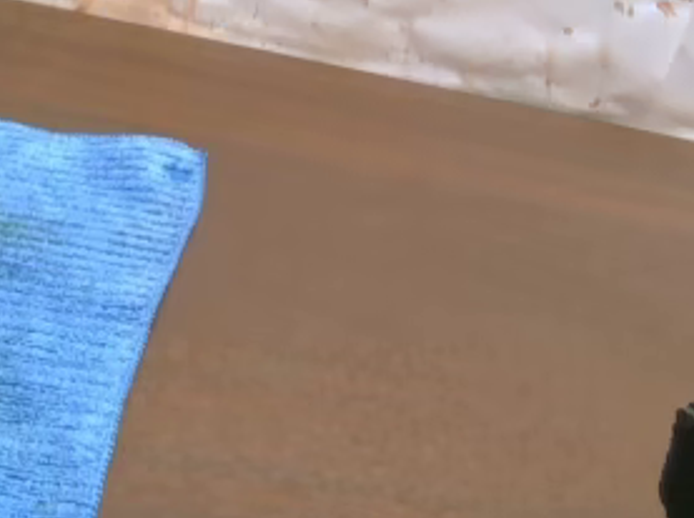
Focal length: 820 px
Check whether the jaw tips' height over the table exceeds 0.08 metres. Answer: yes
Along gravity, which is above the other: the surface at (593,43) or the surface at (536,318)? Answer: the surface at (593,43)
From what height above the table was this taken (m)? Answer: ~0.252 metres
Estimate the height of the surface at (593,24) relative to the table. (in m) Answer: ~0.069 metres
